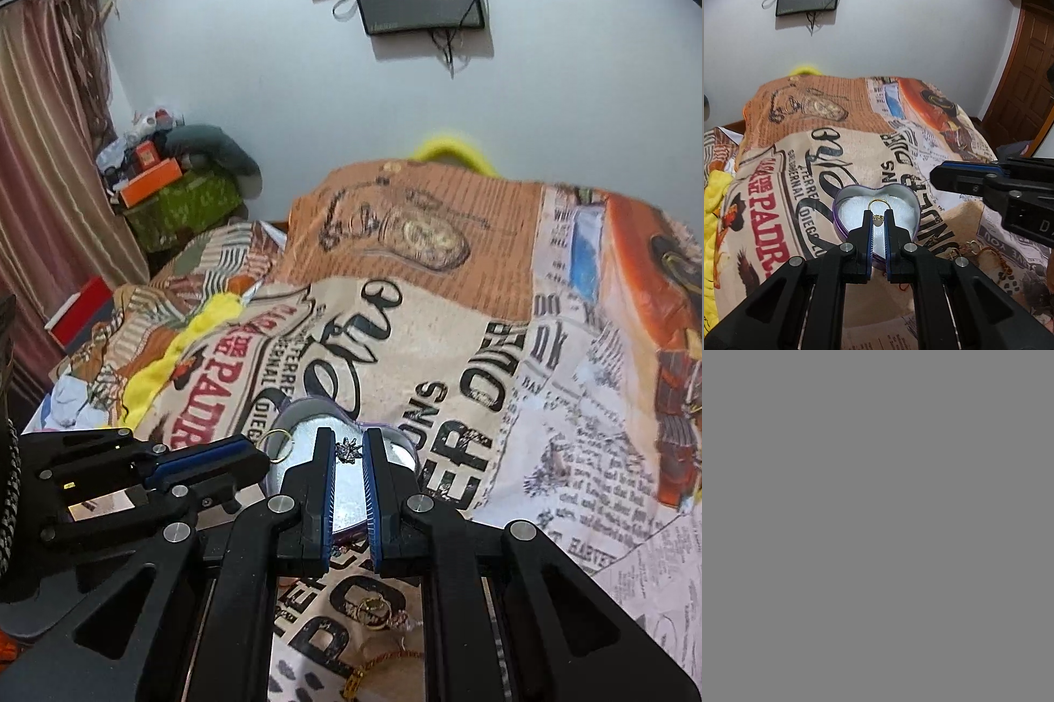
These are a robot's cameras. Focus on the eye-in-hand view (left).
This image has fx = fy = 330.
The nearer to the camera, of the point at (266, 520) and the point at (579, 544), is the point at (266, 520).
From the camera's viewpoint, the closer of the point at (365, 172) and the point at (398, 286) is the point at (398, 286).
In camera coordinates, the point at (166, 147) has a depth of 106.9 cm.
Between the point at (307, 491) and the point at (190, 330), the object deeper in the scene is the point at (190, 330).
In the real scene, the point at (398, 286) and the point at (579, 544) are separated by 28.4 cm, point to point.
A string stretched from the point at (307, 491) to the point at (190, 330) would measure 51.2 cm.
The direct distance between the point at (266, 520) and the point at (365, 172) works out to 59.3 cm.
